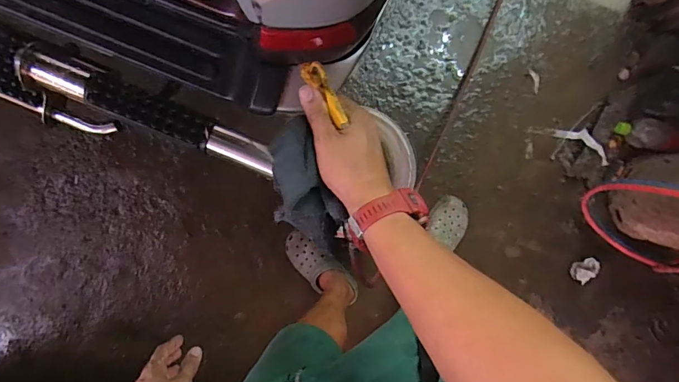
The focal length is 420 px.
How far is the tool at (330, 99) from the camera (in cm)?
44.0
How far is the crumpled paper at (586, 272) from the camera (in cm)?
127.0
